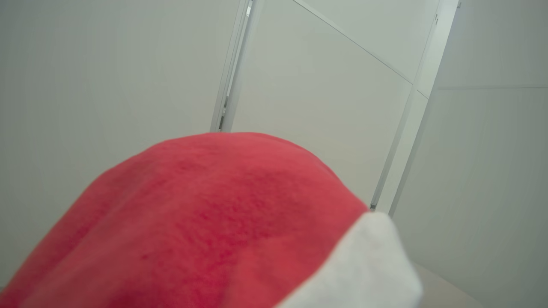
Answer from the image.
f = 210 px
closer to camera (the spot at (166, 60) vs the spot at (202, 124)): The spot at (166, 60).
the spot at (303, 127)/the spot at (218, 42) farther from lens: The spot at (303, 127).
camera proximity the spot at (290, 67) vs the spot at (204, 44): The spot at (204, 44).
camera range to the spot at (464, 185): 816 millimeters.
